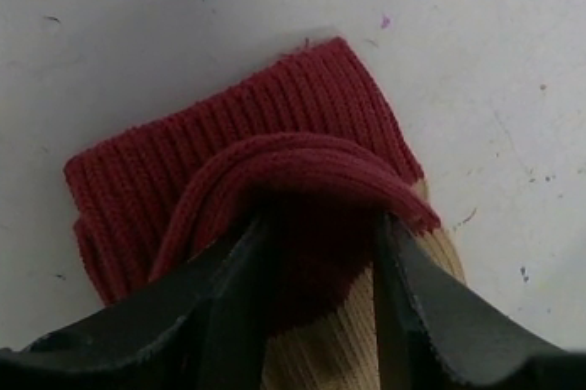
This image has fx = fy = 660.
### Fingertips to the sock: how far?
about 2cm

